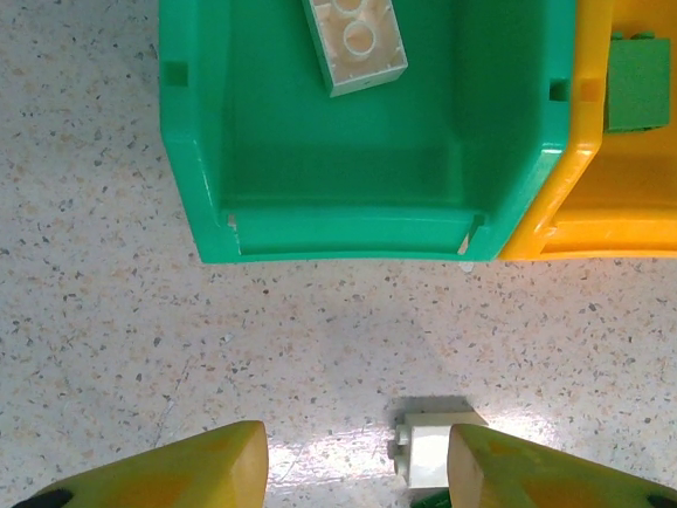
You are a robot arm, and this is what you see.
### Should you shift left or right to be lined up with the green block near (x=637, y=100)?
Right.

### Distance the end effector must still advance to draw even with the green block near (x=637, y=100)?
6.0 inches.

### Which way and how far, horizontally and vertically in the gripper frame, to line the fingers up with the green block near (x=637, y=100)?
Right by 5.0 inches and up by 2.1 inches.

